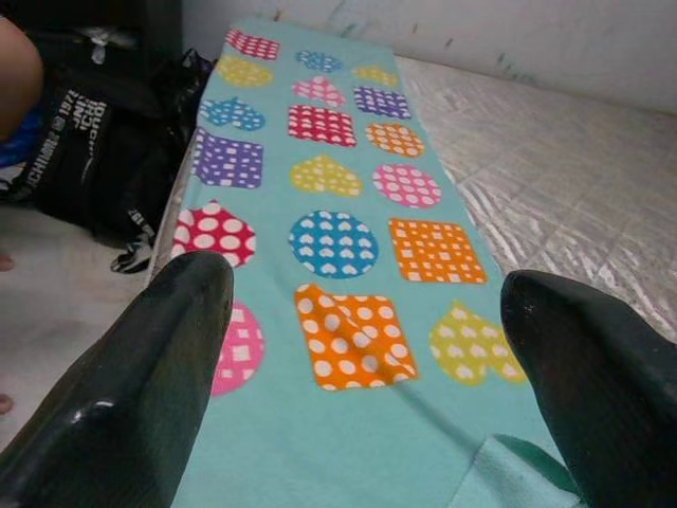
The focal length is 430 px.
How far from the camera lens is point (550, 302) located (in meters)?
0.082

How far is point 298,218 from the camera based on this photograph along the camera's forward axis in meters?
0.639

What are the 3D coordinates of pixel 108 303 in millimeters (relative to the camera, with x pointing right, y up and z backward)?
(-503, -109, -921)

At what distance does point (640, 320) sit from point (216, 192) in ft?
2.045

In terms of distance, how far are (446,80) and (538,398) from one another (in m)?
1.312

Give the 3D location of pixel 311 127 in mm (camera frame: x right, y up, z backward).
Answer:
(-61, 246, -846)

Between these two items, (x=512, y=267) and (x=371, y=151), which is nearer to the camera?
(x=512, y=267)

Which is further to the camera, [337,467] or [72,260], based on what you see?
[72,260]

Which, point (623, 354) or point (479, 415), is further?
point (479, 415)

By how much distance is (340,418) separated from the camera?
0.421 meters

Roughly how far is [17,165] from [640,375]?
126.2 cm

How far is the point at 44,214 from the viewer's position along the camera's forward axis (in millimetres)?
1063

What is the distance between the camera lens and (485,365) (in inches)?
20.11

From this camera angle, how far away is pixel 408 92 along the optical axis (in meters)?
1.113

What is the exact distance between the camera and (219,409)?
402mm

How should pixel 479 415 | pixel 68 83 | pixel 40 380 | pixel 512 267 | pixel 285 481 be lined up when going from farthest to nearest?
pixel 68 83, pixel 40 380, pixel 512 267, pixel 479 415, pixel 285 481

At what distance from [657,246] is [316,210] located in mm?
664

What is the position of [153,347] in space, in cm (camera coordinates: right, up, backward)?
(-2.8, -1.4, -6.4)

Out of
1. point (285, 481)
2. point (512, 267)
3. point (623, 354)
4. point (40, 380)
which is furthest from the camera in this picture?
point (40, 380)

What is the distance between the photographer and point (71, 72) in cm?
93.4

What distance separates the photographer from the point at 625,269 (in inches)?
29.08

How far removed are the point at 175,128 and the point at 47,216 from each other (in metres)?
0.403
